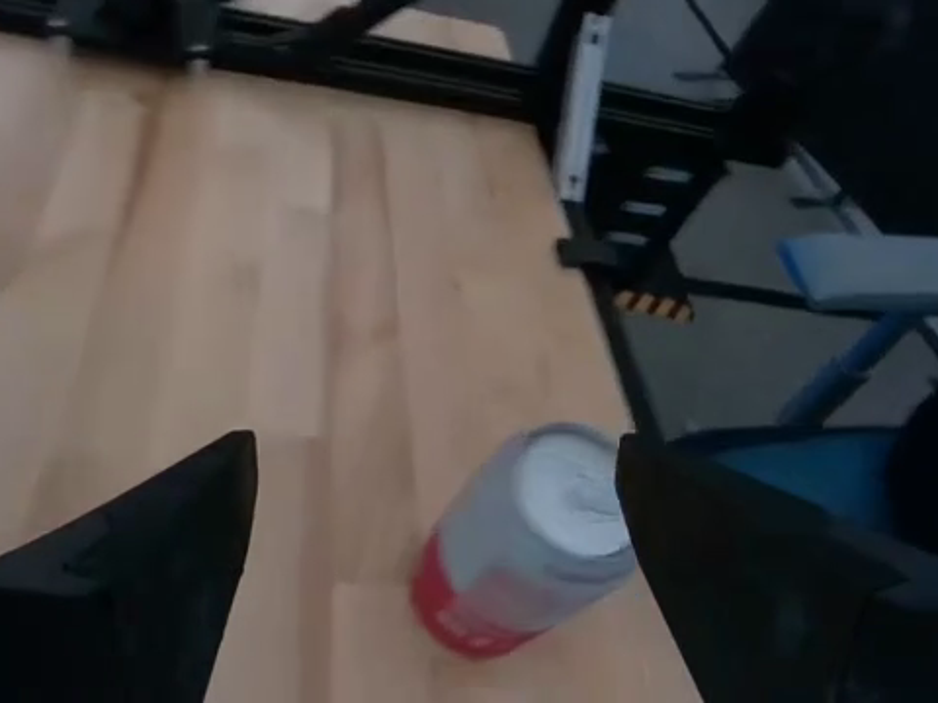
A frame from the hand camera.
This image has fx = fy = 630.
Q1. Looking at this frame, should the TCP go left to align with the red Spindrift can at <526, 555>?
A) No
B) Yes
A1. A

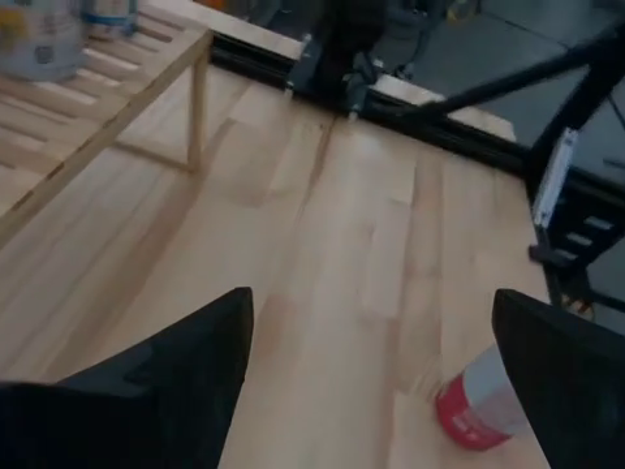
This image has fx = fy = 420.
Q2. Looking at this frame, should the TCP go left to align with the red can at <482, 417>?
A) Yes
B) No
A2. B

